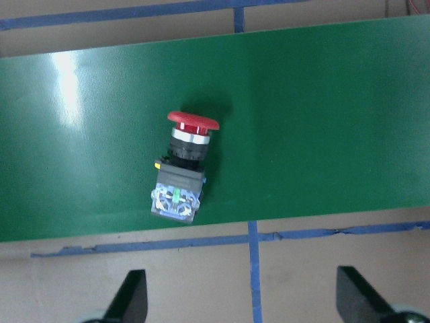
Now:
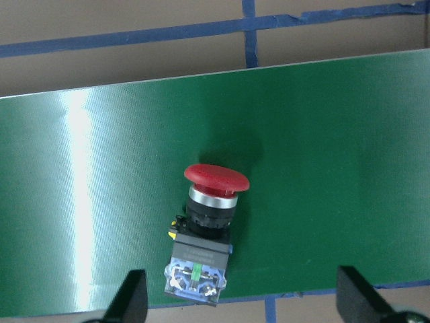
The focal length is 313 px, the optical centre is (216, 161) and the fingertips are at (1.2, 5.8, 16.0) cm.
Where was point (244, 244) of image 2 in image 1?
[217, 181]
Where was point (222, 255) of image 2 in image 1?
[196, 181]
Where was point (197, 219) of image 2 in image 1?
[176, 152]
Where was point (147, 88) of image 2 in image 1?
[140, 49]
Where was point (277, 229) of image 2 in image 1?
[245, 169]
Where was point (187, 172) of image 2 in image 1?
[169, 115]
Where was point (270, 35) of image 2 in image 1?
[255, 11]
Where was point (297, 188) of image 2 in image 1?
[260, 134]
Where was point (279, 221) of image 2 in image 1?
[246, 162]
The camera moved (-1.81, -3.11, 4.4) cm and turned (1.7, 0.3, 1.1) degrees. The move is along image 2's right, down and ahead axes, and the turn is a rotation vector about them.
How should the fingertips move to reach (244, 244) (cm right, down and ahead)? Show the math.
Same point in image 1: (217, 181)
Lens distortion: small
Without the rotation = (217, 181) rotated by (-1.7, -0.3, -1.1) degrees = (216, 190)
Disparity in y = 190 - 244 = -54 px
Pixels from centre = 190 - 161 = 29 px
Depth = (focal length * move down - pixels from centre * move ahead) / disparity = (313 * (-3.11) - 29 * 4.4) / (-54) = (-973.43 - 127.6) / (-54) = -1101.03 / (-54) = 20.4 cm
Right of the camera = (x - centre x) * depth / focal length = (244 - 216) * 20.4 / 313 = 1.8 cm
Down from the camera = (y - centre y) * depth / focal length = (244 - 161) * 20.4 / 313 = 5.4 cm
From the fingertips = (right, down, depth) - fingertips = (1.8, 5.4, 20.4) - (1.2, 5.8, 16.0) = (0.6, -0.4, 4.4) cm
If I closed now, would that point be between the fingertips? no
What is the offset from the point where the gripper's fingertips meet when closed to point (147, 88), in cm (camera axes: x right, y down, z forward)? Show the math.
Same point in image 1: (140, 49)
Lens distortion: small
Without the rotation = (140, 49) rotated by (-1.7, -0.3, -1.1) degrees = (137, 61)
Disparity in y = 61 - 88 = -27 px
Pixels from centre = 61 - 161 = -100 px
Depth = (focal length * move down - pixels from centre * move ahead) / disparity = (313 * (-3.11) - (-100) * 4.4) / (-27) = (-973.43 - (-440)) / (-27) = -533.43 / (-27) = 19.8 cm
Right of the camera = (x - centre x) * depth / focal length = (147 - 216) * 19.8 / 313 = -4.4 cm
Down from the camera = (y - centre y) * depth / focal length = (88 - 161) * 19.8 / 313 = -4.6 cm
From the fingertips = (right, down, depth) - fingertips = (-4.4, -4.6, 19.8) - (1.2, 5.8, 16.0) = (-5.6, -10.4, 3.8) cm
If I closed now, would that point be between the fingertips? no
